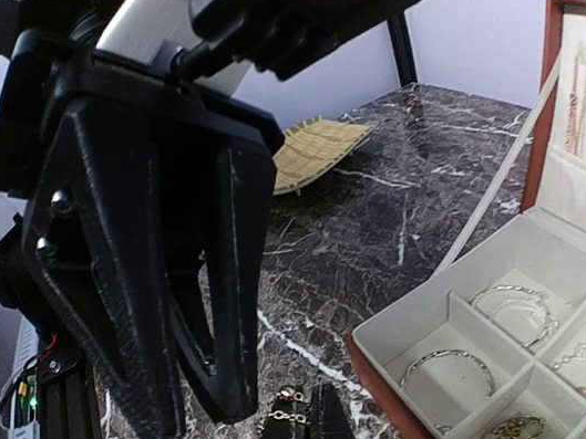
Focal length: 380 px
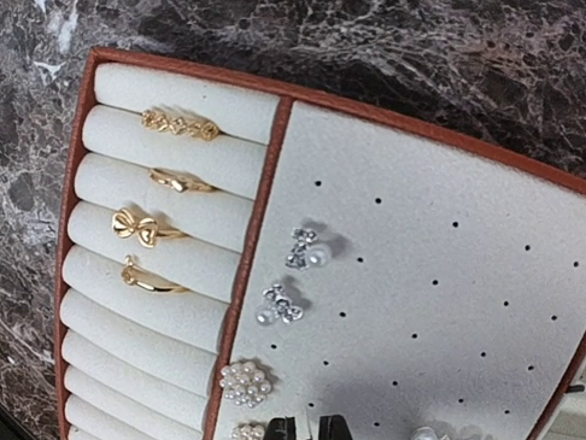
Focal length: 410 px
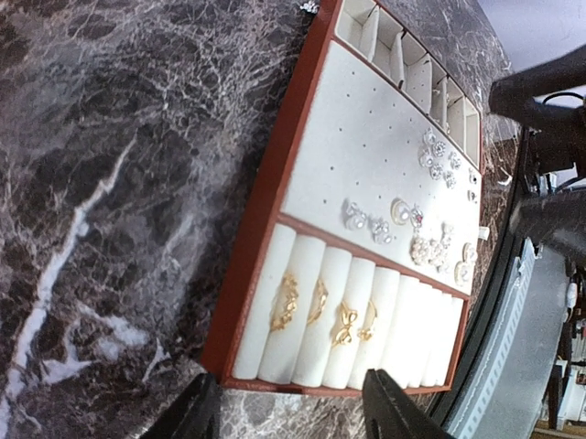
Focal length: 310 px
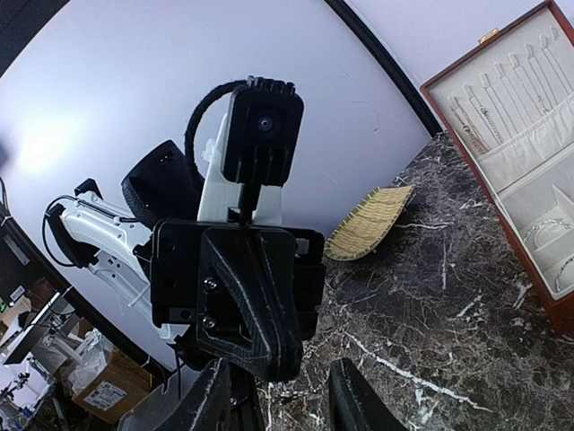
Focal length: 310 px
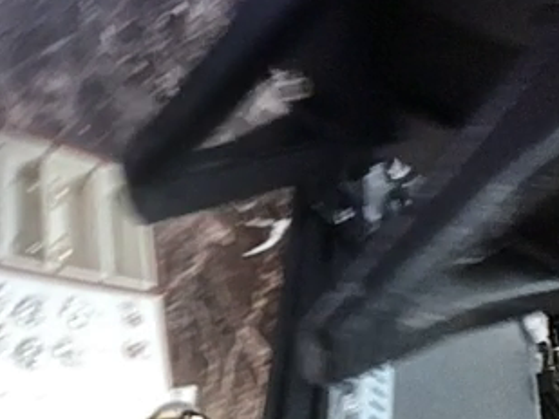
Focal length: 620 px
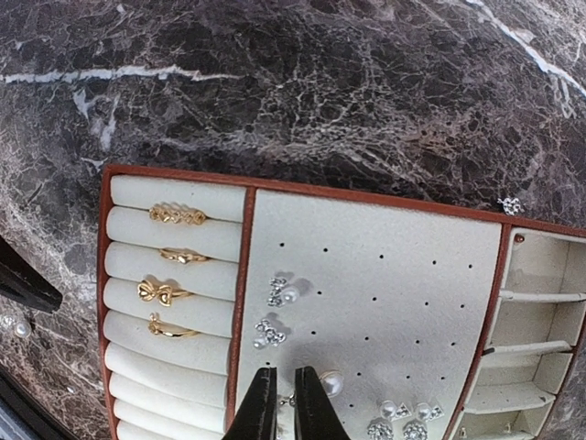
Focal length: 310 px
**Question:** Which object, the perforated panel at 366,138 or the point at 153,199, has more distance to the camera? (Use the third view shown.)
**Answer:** perforated panel at 366,138

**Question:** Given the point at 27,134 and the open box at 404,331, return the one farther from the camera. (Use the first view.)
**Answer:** open box at 404,331

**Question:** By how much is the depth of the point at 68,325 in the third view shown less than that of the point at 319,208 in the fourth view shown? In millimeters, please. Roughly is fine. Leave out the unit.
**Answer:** 663

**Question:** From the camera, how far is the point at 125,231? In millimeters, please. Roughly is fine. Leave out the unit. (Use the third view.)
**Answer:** 100

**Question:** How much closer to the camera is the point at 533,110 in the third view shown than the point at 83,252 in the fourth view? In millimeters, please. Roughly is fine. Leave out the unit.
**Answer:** 305

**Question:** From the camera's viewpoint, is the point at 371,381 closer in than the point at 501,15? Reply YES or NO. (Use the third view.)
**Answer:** YES.

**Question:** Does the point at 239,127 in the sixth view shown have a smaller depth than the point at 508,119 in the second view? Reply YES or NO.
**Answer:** NO.

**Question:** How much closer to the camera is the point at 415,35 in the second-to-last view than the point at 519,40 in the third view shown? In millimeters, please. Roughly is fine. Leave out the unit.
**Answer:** 243

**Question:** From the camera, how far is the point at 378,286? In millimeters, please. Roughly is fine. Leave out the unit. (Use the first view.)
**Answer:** 333

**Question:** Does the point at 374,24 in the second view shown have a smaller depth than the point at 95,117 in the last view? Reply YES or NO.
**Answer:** YES.

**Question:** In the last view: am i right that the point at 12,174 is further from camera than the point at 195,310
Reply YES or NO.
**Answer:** YES.

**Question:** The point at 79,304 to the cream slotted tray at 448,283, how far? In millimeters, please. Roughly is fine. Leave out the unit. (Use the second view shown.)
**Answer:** 109

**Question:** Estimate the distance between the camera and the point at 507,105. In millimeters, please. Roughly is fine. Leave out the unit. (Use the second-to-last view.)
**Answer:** 92

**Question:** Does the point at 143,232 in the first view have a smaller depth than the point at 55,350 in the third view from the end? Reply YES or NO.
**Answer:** YES.

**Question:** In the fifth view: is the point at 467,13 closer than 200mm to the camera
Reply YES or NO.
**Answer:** YES.

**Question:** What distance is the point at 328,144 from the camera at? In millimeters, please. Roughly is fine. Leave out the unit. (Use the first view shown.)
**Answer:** 560

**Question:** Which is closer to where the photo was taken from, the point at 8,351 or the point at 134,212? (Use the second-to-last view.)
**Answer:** point at 134,212

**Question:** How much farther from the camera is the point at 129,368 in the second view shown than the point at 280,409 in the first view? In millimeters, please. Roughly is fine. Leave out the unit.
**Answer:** 37

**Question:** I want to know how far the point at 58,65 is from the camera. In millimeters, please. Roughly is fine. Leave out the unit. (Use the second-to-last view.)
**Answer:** 295

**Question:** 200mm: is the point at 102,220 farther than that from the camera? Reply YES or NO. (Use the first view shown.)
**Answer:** NO.

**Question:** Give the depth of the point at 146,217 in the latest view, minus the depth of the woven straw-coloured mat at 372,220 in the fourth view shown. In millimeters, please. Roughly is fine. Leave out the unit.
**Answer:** -515

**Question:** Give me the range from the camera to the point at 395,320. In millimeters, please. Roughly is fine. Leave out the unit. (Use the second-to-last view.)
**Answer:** 94

